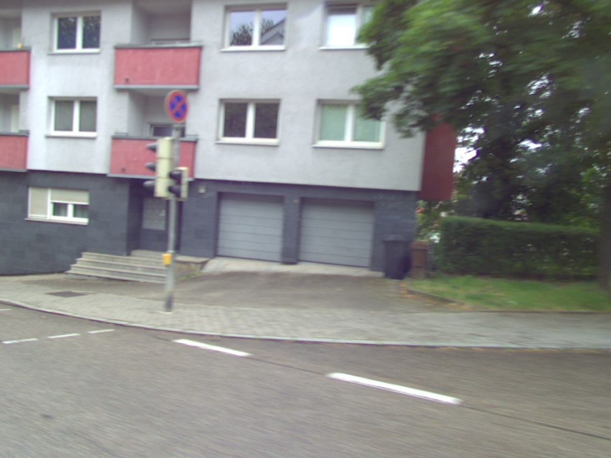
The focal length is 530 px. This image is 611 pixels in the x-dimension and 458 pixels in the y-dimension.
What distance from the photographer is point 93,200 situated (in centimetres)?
1666

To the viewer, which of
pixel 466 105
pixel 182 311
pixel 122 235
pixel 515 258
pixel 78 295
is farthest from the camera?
pixel 122 235

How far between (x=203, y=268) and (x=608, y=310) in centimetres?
981

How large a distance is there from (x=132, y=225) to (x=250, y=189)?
433cm

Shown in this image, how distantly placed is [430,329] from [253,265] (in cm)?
744

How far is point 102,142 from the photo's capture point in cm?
1636

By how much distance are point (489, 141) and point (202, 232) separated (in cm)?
1359

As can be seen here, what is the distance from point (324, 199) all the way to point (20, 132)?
10.4 metres

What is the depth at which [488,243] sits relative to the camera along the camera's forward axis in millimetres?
14114

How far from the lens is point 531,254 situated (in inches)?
550

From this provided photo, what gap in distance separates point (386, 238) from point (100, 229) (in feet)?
29.9

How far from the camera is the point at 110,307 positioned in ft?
35.6

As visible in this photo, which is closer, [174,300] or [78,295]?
[174,300]

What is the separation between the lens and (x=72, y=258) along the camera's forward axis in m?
16.9

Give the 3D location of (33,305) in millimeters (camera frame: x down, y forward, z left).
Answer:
(1681, 11264, 6114)

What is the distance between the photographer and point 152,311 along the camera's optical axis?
10.3 metres

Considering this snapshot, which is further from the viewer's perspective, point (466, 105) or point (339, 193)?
point (339, 193)

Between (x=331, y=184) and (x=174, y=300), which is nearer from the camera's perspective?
(x=174, y=300)

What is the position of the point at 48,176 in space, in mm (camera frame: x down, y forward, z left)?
(-1727, 16970, 8641)

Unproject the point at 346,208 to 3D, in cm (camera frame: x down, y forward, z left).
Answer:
(-57, 1574, -116)

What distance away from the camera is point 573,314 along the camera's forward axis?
1032 cm

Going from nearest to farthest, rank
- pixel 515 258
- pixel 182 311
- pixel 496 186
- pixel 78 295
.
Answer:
pixel 182 311 → pixel 78 295 → pixel 515 258 → pixel 496 186

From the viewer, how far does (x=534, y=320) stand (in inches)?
387
